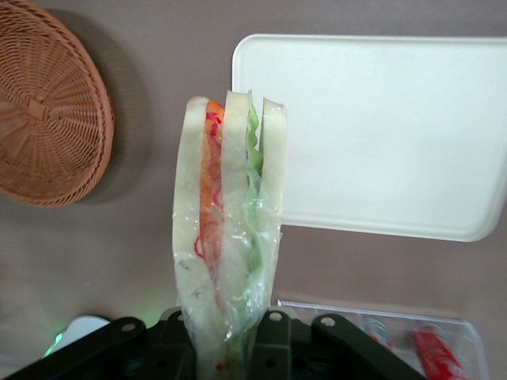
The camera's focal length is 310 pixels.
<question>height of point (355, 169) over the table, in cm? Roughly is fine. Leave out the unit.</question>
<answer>0</answer>
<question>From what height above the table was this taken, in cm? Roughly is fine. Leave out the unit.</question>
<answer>45</answer>
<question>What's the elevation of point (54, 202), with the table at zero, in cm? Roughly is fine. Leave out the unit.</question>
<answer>6</answer>
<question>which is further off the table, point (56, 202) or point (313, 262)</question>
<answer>point (56, 202)</answer>
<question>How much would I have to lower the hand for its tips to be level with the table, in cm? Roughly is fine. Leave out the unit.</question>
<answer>32</answer>
